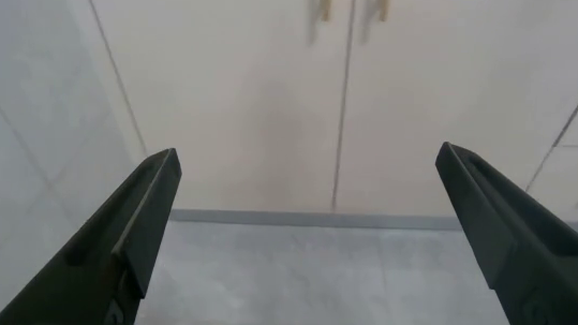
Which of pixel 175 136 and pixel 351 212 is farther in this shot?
pixel 351 212

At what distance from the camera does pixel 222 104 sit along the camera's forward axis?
64.4 cm

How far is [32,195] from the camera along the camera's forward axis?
0.472 m

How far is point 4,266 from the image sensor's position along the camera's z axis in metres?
0.427

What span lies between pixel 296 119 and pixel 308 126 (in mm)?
26

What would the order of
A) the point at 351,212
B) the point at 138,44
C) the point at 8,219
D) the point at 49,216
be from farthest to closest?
1. the point at 351,212
2. the point at 138,44
3. the point at 49,216
4. the point at 8,219

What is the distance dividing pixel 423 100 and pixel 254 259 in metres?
0.531

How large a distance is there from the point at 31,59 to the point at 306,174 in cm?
50.6

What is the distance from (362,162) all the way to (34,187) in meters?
0.564

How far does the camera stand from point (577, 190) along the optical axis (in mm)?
745

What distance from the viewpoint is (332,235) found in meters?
0.906

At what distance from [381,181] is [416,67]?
263 mm

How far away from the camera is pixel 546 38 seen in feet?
1.761

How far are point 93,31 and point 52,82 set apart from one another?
0.117 meters

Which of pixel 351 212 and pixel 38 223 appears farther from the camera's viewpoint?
pixel 351 212

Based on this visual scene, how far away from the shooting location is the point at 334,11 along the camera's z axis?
529 mm

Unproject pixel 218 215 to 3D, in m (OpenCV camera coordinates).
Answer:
(-0.186, 0.140, 0.908)

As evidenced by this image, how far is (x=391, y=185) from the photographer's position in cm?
75.5

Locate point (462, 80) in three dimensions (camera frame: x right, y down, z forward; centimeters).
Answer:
(29.2, -13.7, 59.0)

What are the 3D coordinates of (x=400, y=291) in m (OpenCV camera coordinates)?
(0.255, 0.295, 0.783)

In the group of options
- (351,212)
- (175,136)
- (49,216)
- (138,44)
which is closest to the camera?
(49,216)

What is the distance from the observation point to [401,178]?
29.21 inches

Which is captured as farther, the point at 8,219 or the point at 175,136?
the point at 175,136
